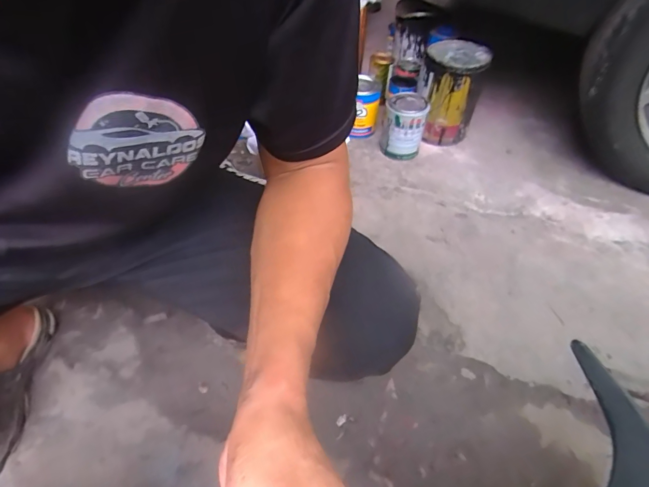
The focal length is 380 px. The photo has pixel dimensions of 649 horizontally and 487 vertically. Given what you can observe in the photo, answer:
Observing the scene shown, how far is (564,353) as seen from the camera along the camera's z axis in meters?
0.660

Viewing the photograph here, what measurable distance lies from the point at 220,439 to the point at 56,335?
0.312 m

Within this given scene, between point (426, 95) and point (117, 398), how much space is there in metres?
0.903

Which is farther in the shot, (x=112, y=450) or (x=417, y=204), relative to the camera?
(x=417, y=204)

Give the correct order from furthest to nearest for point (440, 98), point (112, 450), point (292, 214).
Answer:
1. point (440, 98)
2. point (112, 450)
3. point (292, 214)

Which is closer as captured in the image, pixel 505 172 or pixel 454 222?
pixel 454 222

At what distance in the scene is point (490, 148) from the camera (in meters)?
1.035

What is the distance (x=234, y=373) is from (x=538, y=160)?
3.099 ft

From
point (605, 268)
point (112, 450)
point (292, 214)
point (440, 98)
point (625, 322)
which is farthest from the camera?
point (440, 98)

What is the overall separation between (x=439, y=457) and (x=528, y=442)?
13.7 cm

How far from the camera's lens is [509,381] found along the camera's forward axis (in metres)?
0.622

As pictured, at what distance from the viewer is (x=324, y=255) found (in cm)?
30.4

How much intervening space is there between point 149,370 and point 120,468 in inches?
5.29

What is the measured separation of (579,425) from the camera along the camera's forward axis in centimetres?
58.6

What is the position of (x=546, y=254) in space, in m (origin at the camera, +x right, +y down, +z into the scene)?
(0.465, 0.023, 0.798)

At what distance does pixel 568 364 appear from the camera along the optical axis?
645mm

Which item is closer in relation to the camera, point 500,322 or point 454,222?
point 500,322

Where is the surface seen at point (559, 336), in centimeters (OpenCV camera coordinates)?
(41.9, 16.6, 68.1)

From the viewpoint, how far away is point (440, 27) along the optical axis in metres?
1.045

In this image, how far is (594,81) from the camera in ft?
2.789

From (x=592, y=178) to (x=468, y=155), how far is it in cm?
31.0

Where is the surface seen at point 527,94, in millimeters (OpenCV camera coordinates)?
(533, -391, 1000)

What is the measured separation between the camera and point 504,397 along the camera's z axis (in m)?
0.610
